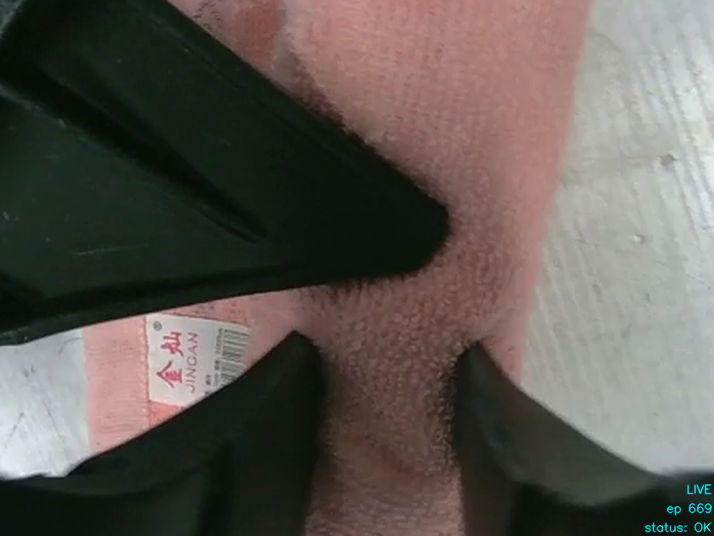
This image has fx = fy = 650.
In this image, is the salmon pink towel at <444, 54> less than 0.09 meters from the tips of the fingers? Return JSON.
{"answer": true}
